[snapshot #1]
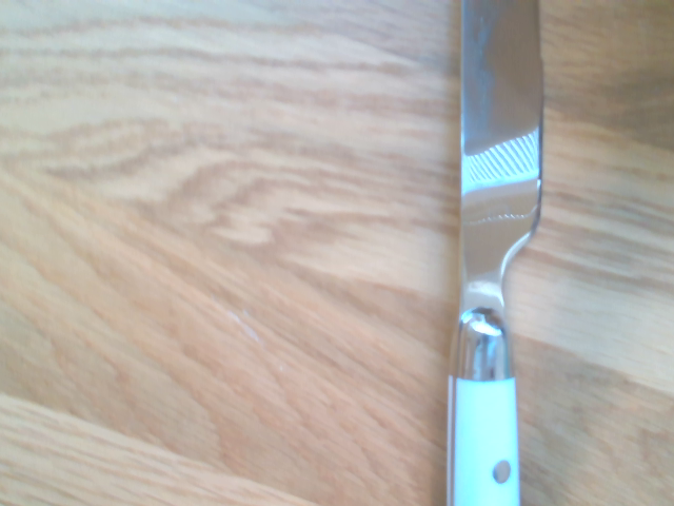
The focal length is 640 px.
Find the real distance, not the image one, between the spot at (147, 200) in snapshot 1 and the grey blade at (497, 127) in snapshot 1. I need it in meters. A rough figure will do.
about 0.09 m

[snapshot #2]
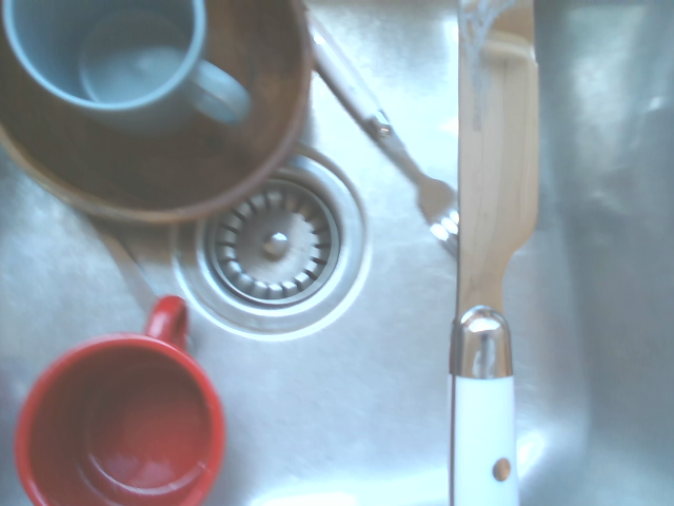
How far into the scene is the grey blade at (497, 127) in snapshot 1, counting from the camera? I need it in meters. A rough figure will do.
about 0.15 m

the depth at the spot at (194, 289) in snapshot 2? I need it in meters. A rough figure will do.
about 0.38 m

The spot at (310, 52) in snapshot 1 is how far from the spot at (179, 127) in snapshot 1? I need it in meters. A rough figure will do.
about 0.04 m

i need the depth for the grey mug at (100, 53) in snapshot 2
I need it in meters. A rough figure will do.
about 0.37 m

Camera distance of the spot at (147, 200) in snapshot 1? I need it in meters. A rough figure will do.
about 0.16 m

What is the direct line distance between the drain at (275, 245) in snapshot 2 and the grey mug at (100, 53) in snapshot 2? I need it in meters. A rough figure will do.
about 0.15 m

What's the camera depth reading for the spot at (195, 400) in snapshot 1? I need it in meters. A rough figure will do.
about 0.16 m

